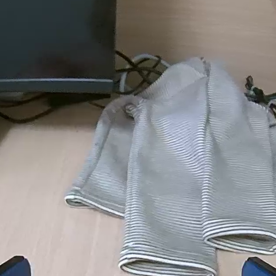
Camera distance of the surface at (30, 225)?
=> 33.1 cm
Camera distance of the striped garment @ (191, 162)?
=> 39.2 cm
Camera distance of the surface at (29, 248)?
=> 30.5 cm
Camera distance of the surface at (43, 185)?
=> 39.0 cm
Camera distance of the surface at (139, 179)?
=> 37.0 cm
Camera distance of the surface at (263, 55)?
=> 59.4 cm
